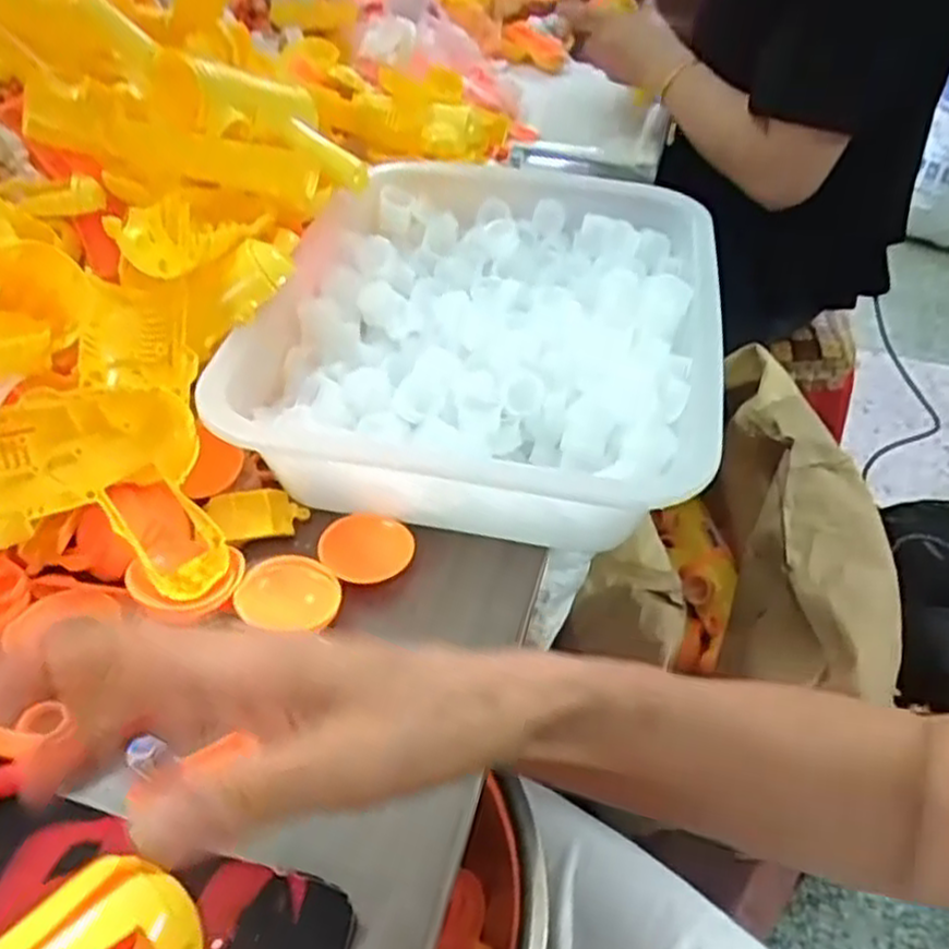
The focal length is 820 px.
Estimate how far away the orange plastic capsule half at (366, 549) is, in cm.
48.7
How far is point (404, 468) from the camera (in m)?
0.542
